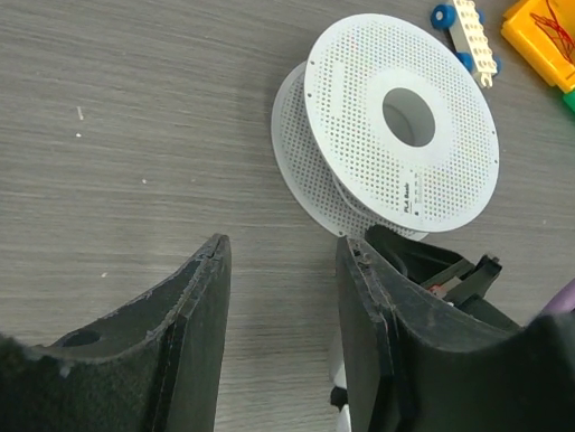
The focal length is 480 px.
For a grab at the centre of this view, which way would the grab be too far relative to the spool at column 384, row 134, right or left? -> left
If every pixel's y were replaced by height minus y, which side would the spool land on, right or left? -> right
